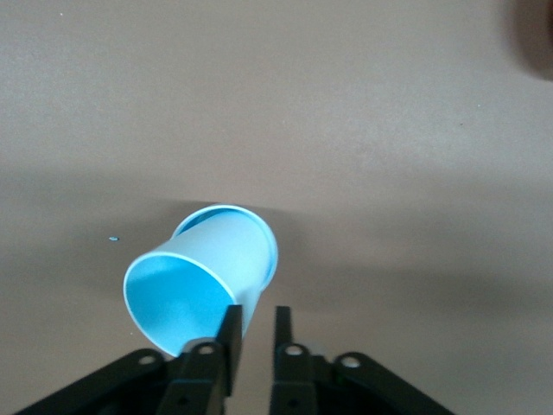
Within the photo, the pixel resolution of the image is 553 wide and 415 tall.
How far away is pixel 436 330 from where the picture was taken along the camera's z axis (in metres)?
0.36

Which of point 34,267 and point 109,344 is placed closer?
point 34,267

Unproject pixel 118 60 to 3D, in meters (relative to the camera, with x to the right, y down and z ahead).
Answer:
(-0.136, -0.127, 0.282)

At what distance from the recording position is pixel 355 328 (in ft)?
1.15

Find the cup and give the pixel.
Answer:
(203, 277)

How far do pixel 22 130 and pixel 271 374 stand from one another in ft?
1.07

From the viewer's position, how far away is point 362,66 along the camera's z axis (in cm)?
30.5

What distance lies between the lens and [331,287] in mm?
339

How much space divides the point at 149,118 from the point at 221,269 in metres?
0.17

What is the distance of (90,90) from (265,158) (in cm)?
16.1

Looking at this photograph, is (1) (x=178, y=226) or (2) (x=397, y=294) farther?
(2) (x=397, y=294)

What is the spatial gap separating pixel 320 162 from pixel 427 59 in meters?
0.14

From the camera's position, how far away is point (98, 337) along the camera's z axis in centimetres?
32.1

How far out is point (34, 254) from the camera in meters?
0.30

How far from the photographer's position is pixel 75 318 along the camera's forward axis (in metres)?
0.32

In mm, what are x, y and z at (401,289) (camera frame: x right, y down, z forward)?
(127, 81, 348)

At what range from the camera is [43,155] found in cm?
28.8
